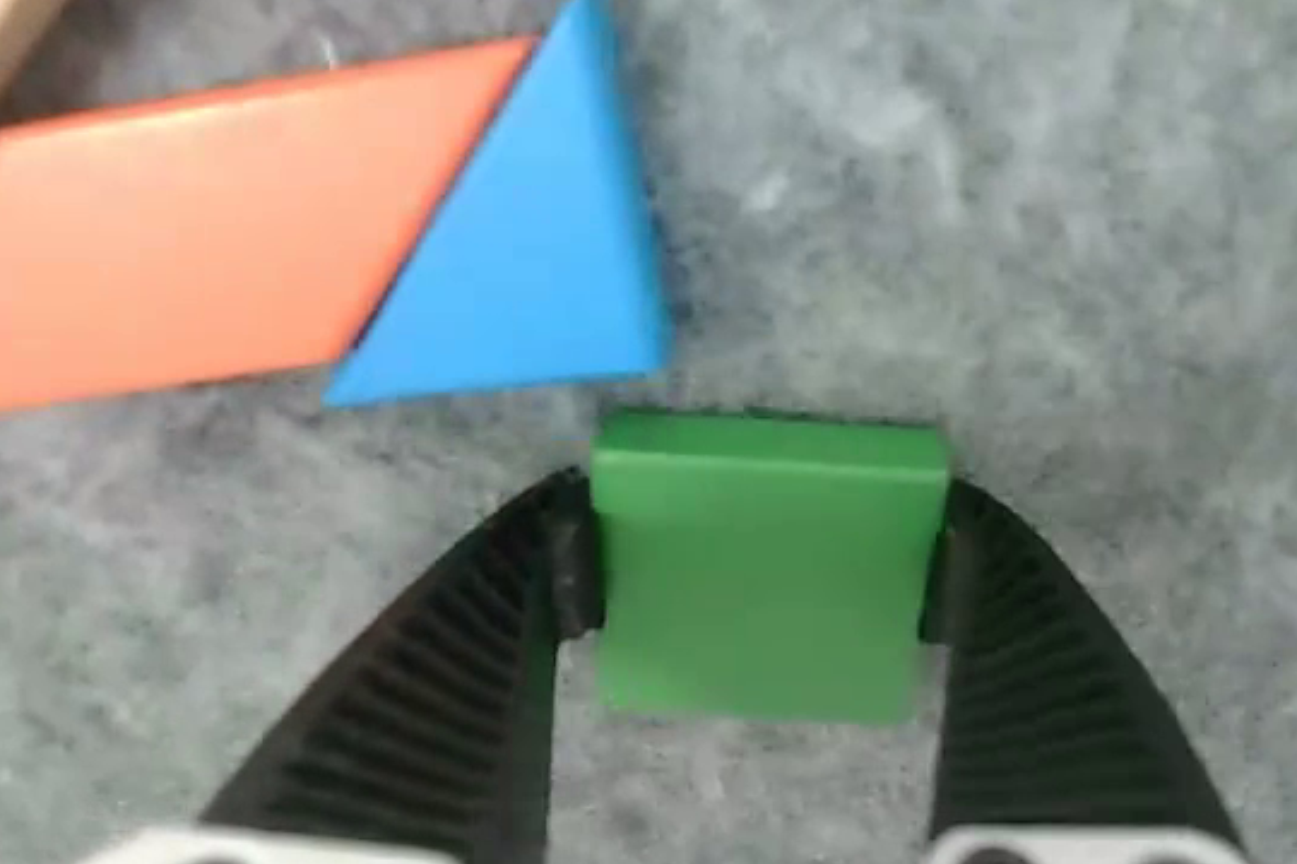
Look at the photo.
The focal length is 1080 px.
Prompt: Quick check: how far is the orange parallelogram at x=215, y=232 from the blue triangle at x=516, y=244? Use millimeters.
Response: Roughly 26 mm

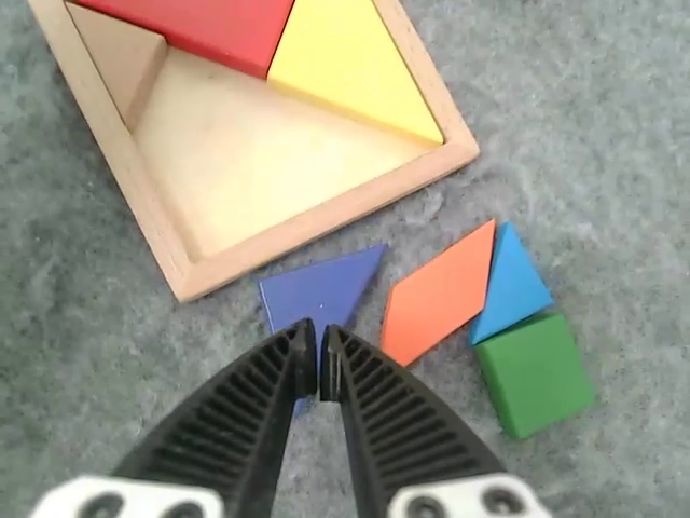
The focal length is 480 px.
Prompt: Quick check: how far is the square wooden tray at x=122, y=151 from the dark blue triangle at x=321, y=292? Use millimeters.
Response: Roughly 82 mm

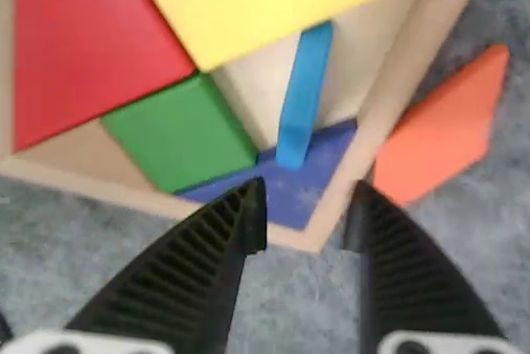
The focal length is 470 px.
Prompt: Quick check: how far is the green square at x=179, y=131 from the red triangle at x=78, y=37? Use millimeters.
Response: Roughly 39 mm

